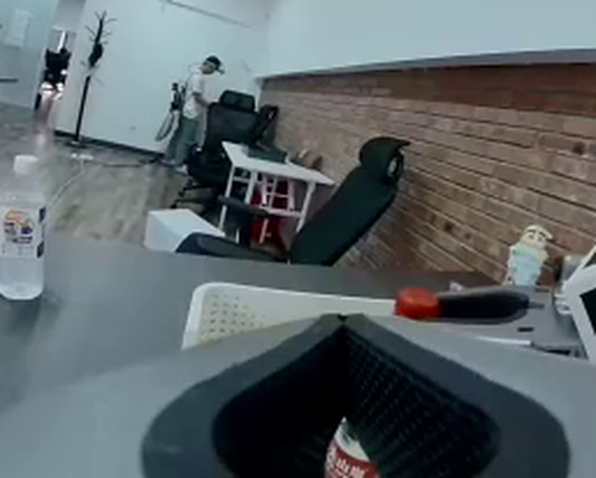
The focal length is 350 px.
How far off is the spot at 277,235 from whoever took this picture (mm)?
2914
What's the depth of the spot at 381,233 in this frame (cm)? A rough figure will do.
161
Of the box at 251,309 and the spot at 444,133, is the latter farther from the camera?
yes
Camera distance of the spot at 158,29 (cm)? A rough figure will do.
405
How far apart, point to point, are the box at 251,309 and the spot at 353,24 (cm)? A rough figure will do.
192
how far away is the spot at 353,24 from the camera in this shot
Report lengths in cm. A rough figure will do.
176
